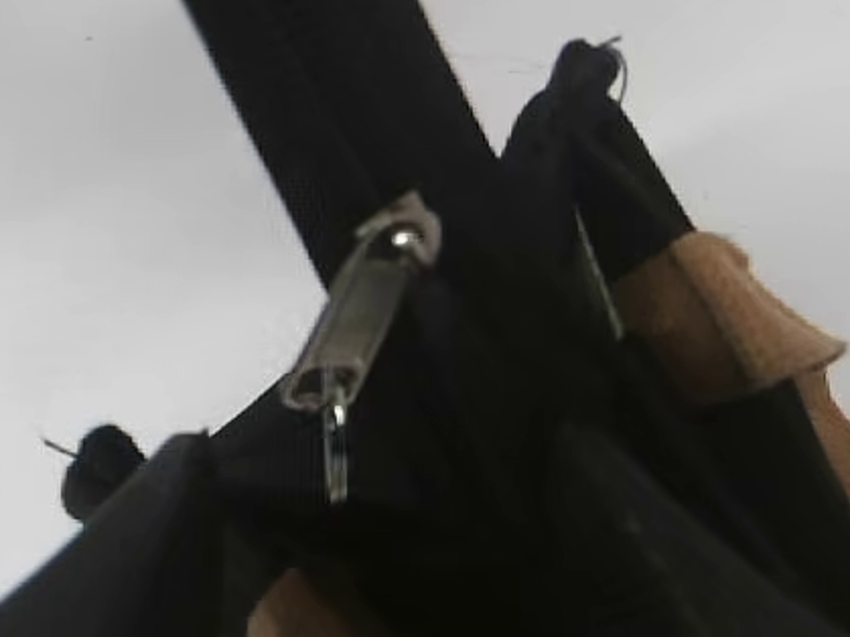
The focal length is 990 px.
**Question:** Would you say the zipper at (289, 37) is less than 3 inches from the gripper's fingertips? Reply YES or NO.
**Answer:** YES

